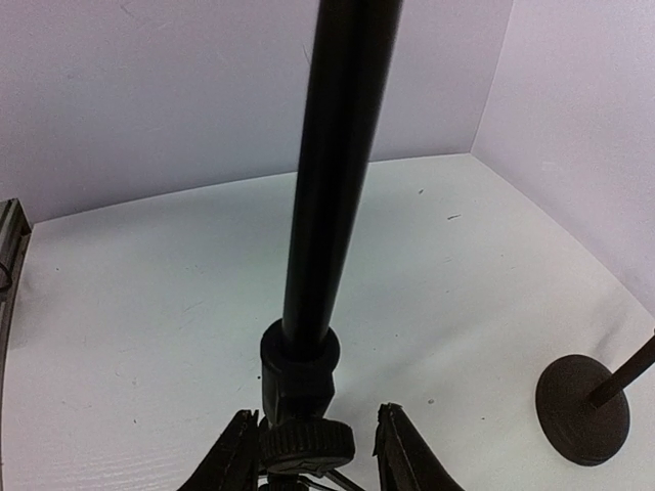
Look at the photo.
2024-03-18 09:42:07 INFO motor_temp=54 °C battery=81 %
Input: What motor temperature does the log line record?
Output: 54 °C
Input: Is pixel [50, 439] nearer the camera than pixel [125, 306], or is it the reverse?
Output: pixel [50, 439]
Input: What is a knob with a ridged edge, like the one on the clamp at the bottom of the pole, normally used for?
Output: Tightening or loosening by hand
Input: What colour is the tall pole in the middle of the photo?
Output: Black
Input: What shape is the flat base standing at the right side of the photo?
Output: Round, like a disc
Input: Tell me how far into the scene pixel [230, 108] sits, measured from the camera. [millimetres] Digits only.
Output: 391
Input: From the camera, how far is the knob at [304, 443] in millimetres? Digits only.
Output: 68
